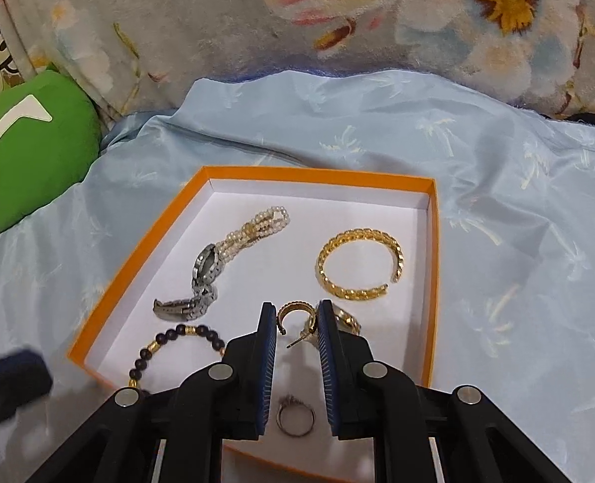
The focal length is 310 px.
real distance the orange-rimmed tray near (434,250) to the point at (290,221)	5 inches
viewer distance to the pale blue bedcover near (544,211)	7 inches
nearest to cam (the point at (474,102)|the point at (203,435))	the point at (203,435)
